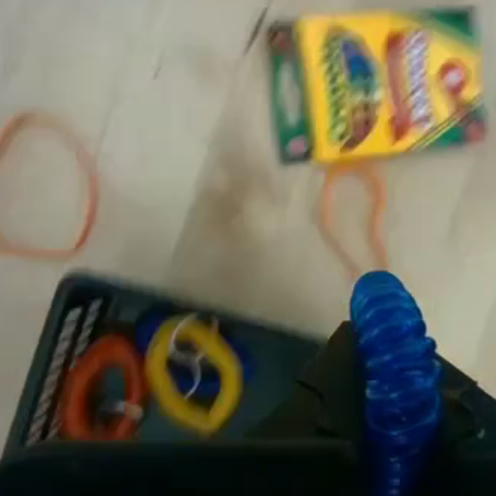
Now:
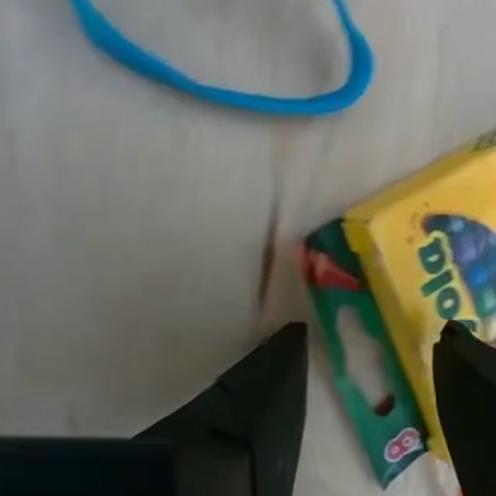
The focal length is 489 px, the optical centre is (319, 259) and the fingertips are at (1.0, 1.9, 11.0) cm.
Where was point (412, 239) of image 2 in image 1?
[320, 35]
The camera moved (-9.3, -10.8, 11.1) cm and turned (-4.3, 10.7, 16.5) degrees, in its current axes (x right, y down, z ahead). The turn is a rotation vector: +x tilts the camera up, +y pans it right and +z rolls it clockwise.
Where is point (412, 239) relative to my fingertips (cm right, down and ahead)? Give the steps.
In image 1: (320, 35)
Lens distortion: small
Without the rotation = (320, 35) rotated by (4.3, -10.7, -16.5) degrees = (153, 5)
Disparity in x = 153 - 412 = -259 px
Pixels from centre = 153 - 319 = -166 px
Depth = (focal length * move right - pixels from centre * move ahead) / disparity = (489 * (-9.3) - (-166) * 11.1) / (-259) = (-4547.7 - (-1842.6)) / (-259) = -2705.1 / (-259) = 10.4 cm
Right of the camera = (x - centre x) * depth / focal length = (412 - 319) * 10.4 / 489 = 2.0 cm
Down from the camera = (y - centre y) * depth / focal length = (239 - 259) * 10.4 / 489 = -0.4 cm
Offset = (right, down, depth) - fingertips = (2.0, -0.4, 10.4) - (1.0, 1.9, 11.0) = (1.0, -2.3, -0.6) cm
If I closed now, would that point be between the fingertips? no
